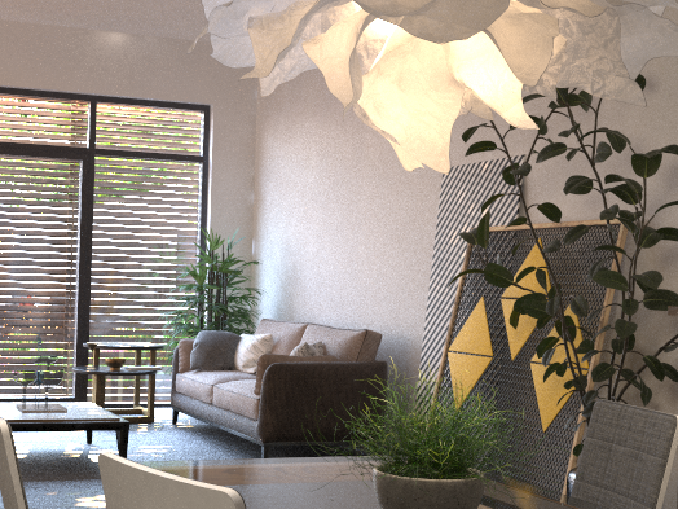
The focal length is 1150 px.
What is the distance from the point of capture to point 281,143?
10493mm

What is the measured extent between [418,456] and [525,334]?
4.10 m

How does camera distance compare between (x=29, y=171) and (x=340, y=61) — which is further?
(x=29, y=171)

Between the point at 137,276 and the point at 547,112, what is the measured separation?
5.28 m

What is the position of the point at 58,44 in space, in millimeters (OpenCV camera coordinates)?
(-2554, -1910, 10348)

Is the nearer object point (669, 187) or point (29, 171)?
point (669, 187)

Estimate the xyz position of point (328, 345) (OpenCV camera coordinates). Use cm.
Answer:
(-8, 65, 824)

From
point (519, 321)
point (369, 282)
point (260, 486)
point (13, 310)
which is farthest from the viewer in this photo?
point (13, 310)

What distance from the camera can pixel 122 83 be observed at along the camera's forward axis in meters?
10.6

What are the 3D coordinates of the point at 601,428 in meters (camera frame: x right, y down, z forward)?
(0.72, 0.48, 3.20)

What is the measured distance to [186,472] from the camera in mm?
2949

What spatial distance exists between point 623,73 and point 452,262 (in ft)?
16.5

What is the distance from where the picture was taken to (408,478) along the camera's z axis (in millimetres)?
2350

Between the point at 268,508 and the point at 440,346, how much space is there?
4958mm

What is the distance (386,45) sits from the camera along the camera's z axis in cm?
240

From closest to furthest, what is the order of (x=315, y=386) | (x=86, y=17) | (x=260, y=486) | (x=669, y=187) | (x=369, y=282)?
(x=260, y=486) → (x=669, y=187) → (x=315, y=386) → (x=369, y=282) → (x=86, y=17)

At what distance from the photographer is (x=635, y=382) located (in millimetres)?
5326

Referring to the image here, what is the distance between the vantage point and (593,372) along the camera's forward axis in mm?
5180

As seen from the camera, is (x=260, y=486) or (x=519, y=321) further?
(x=519, y=321)

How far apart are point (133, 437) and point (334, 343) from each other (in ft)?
5.90

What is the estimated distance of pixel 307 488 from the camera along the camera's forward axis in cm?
278

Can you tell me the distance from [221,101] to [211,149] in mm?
472

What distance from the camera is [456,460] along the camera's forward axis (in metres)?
2.35
